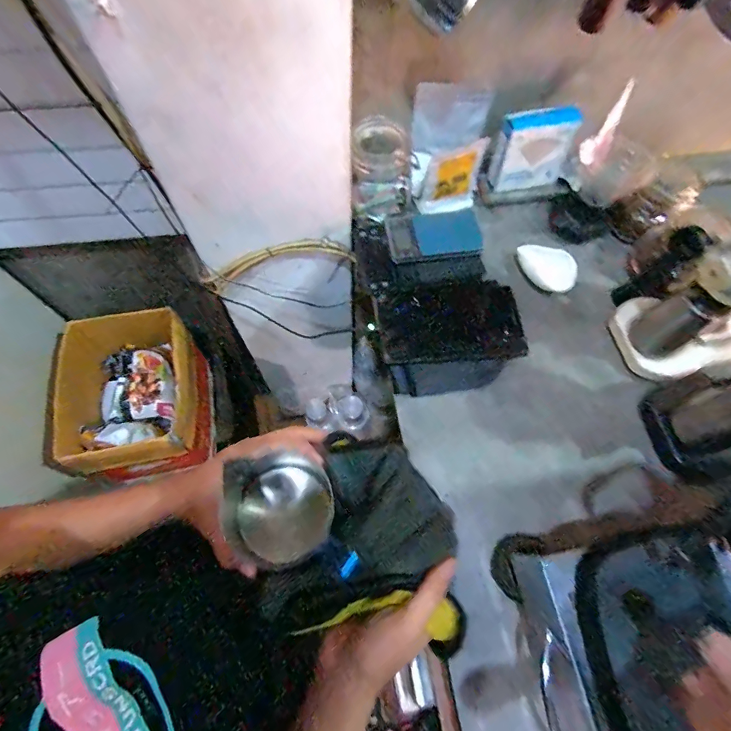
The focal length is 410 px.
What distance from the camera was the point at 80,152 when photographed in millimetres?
626

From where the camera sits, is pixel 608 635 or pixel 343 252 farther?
pixel 343 252

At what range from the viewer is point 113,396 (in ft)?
2.885

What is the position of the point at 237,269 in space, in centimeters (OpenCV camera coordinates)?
(-21.8, -16.3, 69.5)

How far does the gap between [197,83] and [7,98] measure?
29.1 cm

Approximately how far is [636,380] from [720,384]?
0.093m

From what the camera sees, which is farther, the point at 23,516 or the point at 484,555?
the point at 484,555

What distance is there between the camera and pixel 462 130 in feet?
2.164

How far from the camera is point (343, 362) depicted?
3.611 feet

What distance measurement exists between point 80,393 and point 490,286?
0.941 meters

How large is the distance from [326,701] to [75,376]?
92.0 centimetres

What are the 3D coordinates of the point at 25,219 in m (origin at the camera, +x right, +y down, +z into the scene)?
(-0.600, -0.258, 0.722)

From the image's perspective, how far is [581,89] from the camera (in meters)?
0.624

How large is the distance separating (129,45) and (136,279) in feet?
1.849

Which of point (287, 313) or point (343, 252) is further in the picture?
point (287, 313)

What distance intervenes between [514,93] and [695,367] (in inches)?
18.81

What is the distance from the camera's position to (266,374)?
106.9 centimetres

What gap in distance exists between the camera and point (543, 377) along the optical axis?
1.887 ft

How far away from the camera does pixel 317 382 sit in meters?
1.122

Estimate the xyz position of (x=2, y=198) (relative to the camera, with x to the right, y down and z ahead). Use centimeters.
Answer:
(-60.3, -27.7, 67.8)

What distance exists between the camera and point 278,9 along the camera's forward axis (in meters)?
0.444

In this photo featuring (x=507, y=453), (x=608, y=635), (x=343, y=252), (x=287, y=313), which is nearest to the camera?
(x=608, y=635)

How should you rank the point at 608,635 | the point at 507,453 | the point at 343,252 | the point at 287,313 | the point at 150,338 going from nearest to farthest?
the point at 608,635 → the point at 507,453 → the point at 343,252 → the point at 287,313 → the point at 150,338
